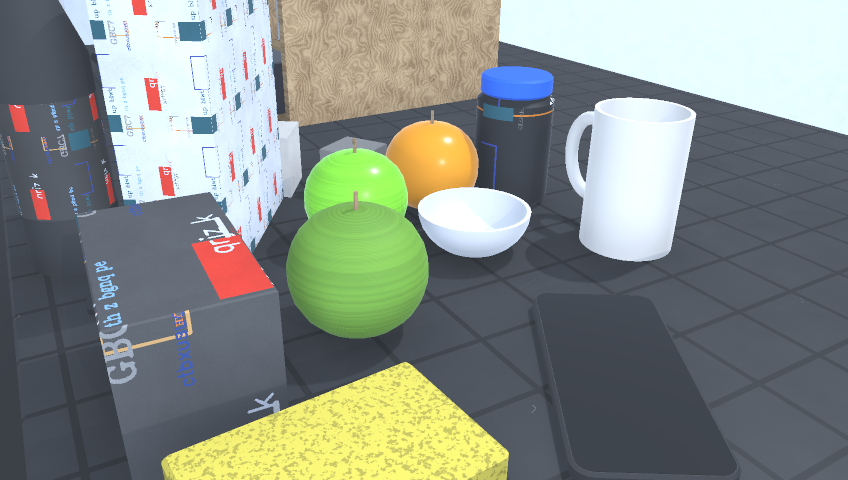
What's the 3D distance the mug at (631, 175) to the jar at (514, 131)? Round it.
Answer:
About 11 cm.
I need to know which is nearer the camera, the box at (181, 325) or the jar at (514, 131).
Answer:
The box.
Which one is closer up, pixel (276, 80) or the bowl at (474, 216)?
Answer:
The bowl at (474, 216).
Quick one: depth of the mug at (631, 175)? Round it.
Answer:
About 46 cm.
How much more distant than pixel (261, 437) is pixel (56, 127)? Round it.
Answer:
About 14 cm.
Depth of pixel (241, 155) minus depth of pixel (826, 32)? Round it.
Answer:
About -266 cm.
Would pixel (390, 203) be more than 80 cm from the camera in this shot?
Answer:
No.
